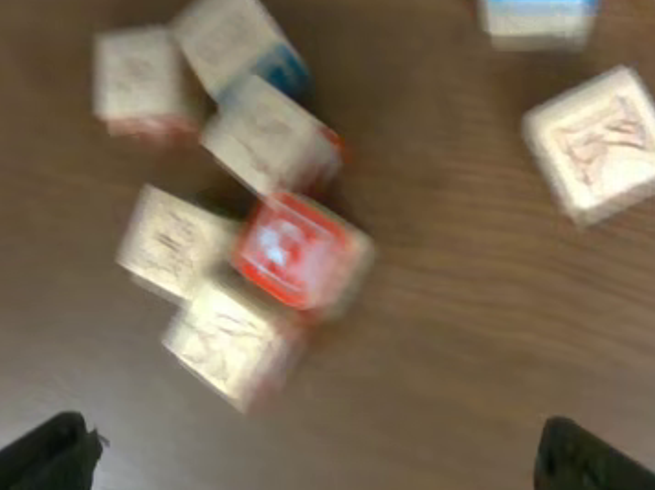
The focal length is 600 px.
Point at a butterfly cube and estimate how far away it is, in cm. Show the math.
Location: (611, 158)
Opposite edges: (576, 90), (632, 201)
Span in pixels = sqrt((632 - 576)^2 + (201 - 90)^2) = 124 px
True span ≈ 3.5 cm
Distance = focal length * true span / span in pixels = 600 * 3.5 / 124 = 16.9 cm
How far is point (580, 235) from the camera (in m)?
0.194
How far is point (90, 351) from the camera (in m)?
0.249
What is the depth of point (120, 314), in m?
0.246
